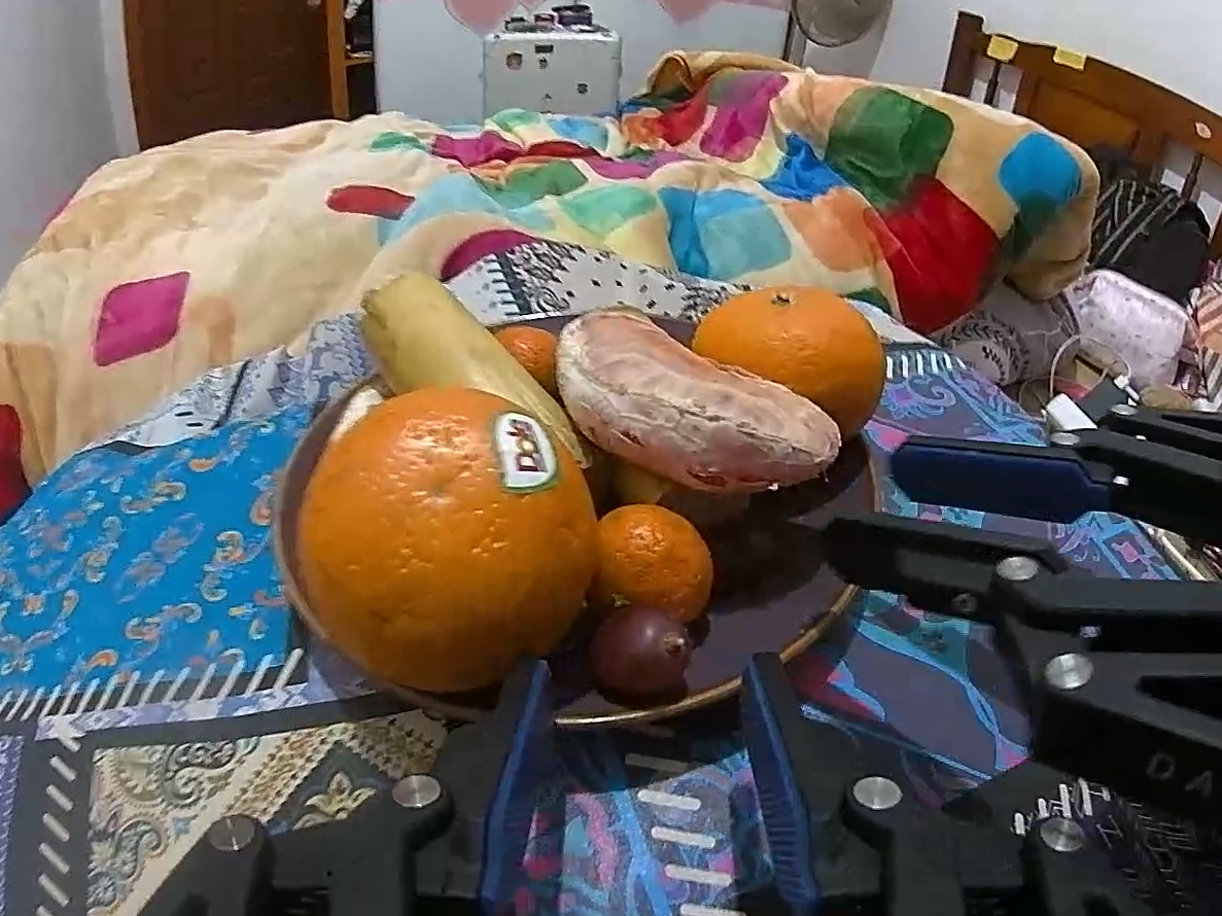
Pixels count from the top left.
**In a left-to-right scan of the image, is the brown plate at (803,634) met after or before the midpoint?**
after

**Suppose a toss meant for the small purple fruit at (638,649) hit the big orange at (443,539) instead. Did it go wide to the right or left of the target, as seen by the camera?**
left

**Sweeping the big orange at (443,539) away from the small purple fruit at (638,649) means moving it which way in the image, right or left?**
left

